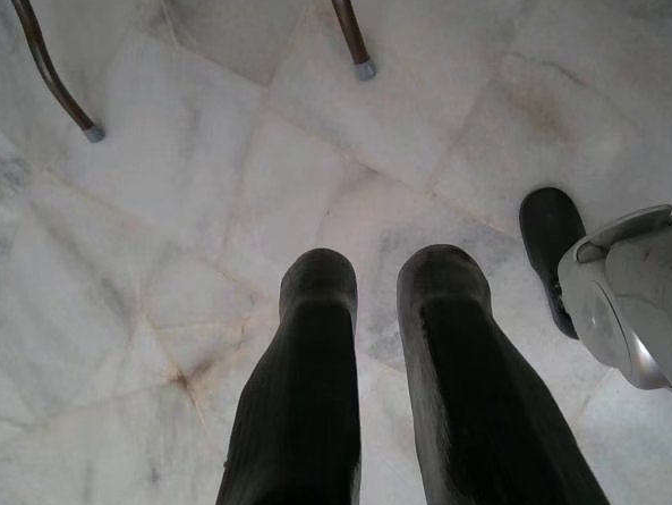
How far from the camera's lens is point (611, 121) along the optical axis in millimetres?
538

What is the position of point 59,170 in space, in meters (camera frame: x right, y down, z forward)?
(-0.460, -0.136, 0.782)

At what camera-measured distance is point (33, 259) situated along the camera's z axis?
0.833 m

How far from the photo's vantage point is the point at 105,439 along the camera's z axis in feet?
2.753

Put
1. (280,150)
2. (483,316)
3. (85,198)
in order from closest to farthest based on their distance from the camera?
(483,316) → (280,150) → (85,198)

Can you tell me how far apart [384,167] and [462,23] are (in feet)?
0.651

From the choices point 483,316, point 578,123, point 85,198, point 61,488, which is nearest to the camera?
point 483,316

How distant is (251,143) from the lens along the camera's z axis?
0.666 meters

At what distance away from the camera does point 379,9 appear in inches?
23.35

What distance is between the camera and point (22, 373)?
2.909 ft

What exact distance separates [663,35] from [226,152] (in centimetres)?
56.0

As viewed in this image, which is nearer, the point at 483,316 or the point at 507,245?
the point at 483,316

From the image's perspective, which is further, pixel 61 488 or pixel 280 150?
pixel 61 488

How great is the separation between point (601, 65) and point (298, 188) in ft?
1.316

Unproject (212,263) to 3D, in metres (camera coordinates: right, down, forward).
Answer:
(-0.187, 0.017, 0.712)

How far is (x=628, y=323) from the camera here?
0.249m

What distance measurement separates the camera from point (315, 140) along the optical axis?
0.638m

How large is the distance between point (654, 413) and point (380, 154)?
18.66 inches

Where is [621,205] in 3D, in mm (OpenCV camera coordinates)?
(340, -55, 547)

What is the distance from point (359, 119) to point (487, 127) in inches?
6.45

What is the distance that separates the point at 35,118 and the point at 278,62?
446 millimetres

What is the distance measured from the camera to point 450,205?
59.9 cm
